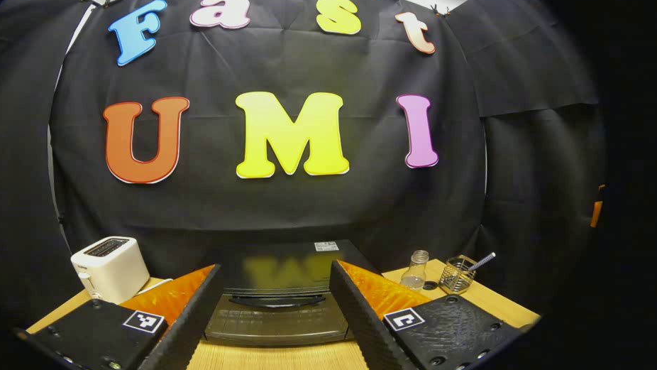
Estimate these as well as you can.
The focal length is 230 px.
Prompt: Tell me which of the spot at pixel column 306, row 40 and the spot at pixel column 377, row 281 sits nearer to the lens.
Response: spot at pixel column 377, row 281

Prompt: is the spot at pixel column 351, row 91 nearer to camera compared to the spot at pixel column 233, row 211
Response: No

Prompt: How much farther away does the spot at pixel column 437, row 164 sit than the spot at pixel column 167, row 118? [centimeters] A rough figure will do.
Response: 27

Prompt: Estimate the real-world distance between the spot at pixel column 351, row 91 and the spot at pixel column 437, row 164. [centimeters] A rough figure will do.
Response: 43

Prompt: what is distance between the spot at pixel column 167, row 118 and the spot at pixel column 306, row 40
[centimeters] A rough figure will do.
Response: 56

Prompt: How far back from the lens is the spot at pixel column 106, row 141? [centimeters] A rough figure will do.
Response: 43

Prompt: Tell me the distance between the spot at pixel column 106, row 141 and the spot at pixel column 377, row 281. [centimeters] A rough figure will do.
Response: 79

